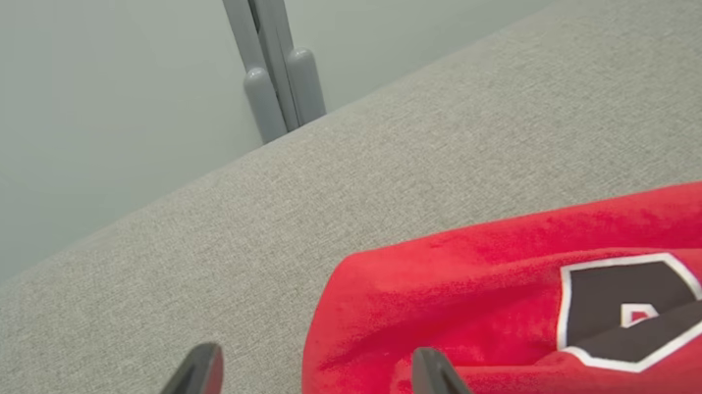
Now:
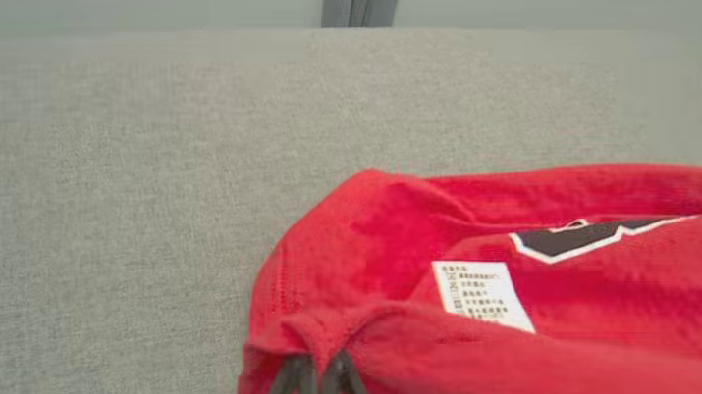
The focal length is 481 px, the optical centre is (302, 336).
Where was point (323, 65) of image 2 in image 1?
[229, 218]
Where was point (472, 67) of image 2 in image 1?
[377, 149]
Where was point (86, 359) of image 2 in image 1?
out of view
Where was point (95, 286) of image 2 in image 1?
out of view
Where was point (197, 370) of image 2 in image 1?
out of view
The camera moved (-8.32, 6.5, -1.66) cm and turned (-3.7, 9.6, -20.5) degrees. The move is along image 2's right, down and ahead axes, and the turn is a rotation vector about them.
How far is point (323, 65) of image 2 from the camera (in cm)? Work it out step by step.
Same point in image 1: (229, 218)
Lens distortion: small
Corrected for the turn = (229, 218) rotated by (3.7, -9.6, 20.5) degrees = (198, 147)
Parallax in x = 198 - 323 = -125 px
Pixels from centre = 198 - 302 = -104 px
Depth = (focal length × move right - pixels from centre × move ahead) / parallax = (481 × (-8.32) - (-104) × (-1.66)) / (-125) = (-4001.92 - 172.64) / (-125) = -4174.56 / (-125) = 33.4 cm
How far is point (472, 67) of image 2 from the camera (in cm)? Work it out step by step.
Same point in image 1: (377, 149)
Lens distortion: small
Corrected for the turn = (377, 149) rotated by (3.7, -9.6, 20.5) degrees = (364, 142)
Parallax in x = 364 - 472 = -108 px
Pixels from centre = 364 - 302 = 62 px
Depth = (focal length × move right - pixels from centre × move ahead) / parallax = (481 × (-8.32) - 62 × (-1.66)) / (-108) = (-4001.92 - (-102.92)) / (-108) = -3899 / (-108) = 36.1 cm
